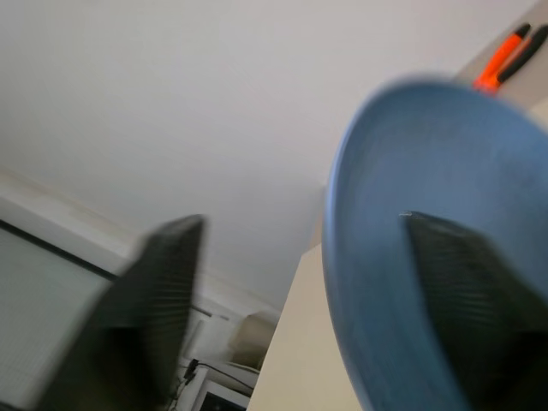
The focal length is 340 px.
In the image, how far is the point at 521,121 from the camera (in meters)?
0.16

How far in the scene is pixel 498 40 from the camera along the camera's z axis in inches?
19.95

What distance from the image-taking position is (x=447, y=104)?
0.15 metres

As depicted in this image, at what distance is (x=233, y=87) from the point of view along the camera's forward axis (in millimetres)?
772

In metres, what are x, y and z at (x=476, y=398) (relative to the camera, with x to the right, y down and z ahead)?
(0.043, 0.040, 0.069)

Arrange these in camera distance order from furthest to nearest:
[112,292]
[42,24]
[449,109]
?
[42,24]
[449,109]
[112,292]

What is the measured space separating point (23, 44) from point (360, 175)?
1067mm

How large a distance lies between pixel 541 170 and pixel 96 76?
948 mm

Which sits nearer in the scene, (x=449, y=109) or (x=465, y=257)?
(x=465, y=257)

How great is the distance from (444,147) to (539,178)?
0.181 ft

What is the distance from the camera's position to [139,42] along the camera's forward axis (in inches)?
30.27

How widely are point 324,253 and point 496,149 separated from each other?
0.414 feet

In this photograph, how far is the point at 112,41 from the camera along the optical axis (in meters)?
0.78

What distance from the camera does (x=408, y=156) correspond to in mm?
142

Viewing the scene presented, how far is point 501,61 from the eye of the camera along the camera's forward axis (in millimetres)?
445

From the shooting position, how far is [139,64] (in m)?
0.80

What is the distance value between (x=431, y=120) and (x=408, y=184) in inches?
1.36

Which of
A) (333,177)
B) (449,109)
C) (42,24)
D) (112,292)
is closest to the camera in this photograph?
(112,292)

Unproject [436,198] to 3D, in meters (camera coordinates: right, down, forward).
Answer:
(0.072, -0.003, 0.145)

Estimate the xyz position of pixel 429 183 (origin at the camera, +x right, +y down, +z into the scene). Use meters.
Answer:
(0.069, -0.009, 0.145)

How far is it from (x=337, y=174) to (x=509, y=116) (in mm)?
120

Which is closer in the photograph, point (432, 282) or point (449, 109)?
point (432, 282)

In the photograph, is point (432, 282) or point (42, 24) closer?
point (432, 282)
